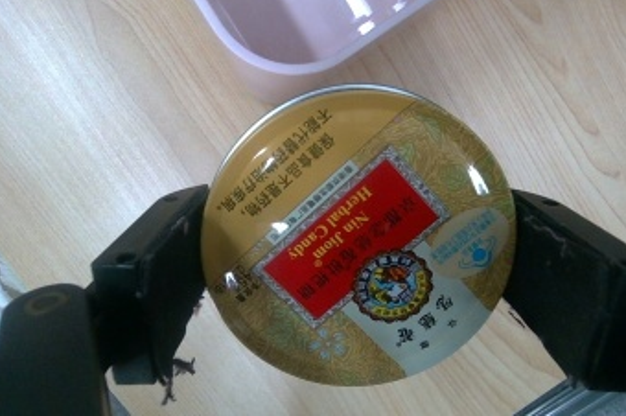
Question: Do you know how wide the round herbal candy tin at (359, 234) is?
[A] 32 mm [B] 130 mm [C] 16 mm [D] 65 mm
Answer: [D] 65 mm

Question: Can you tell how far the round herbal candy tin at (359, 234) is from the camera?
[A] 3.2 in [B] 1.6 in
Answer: [A] 3.2 in

